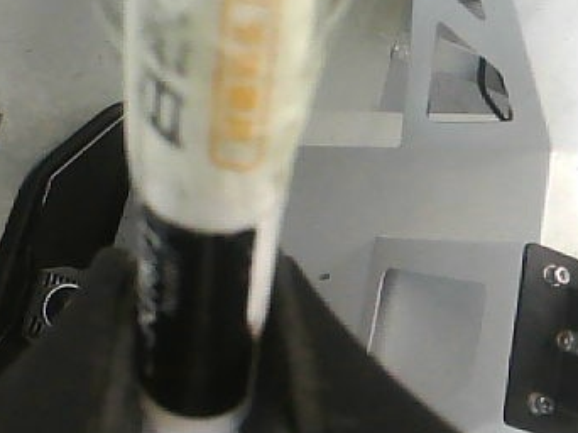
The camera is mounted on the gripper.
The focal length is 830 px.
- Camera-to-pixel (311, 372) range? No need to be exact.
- The range from the camera to pixel (311, 372) is 4 inches.
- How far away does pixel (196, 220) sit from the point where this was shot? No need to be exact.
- Pixel (196, 220) has a depth from the camera of 4 inches.
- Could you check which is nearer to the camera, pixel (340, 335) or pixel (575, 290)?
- Of pixel (575, 290) and pixel (340, 335), the one nearer the lens is pixel (340, 335).
